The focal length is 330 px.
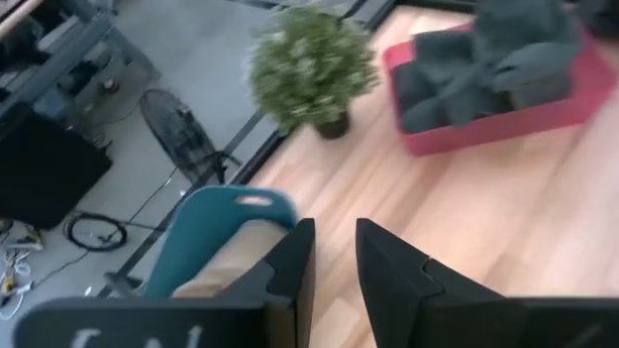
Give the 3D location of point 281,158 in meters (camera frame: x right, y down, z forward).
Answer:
(-0.051, -0.027, 0.584)

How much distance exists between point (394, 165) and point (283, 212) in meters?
0.190

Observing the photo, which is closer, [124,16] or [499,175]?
[499,175]

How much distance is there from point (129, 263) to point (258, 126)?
3.275 ft

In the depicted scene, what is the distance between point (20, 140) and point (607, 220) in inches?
87.80

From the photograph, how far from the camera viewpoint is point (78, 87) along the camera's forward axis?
255.1 cm

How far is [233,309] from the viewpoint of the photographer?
35 millimetres

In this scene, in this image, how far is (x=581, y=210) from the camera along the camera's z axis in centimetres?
38.6

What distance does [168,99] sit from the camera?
143.7 cm

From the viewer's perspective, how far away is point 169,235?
41.9 centimetres

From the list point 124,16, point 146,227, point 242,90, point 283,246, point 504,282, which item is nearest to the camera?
point 283,246

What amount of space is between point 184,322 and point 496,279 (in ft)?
1.403

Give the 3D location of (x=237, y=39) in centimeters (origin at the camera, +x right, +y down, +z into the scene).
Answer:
(-54.3, -101.4, 246.9)

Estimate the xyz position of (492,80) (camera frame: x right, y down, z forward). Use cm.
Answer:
(21.0, -10.8, 37.6)

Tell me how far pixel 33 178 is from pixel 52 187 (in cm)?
10.7

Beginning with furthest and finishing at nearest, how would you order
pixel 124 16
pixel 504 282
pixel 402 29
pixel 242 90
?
pixel 124 16 → pixel 242 90 → pixel 402 29 → pixel 504 282

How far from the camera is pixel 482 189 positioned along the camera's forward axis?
43.8 centimetres

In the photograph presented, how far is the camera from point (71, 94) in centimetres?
252.1

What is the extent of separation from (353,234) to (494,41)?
312 mm

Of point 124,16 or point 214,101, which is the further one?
point 124,16

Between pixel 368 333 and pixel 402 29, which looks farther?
pixel 402 29

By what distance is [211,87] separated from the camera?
2283mm

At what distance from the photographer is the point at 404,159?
0.502 m
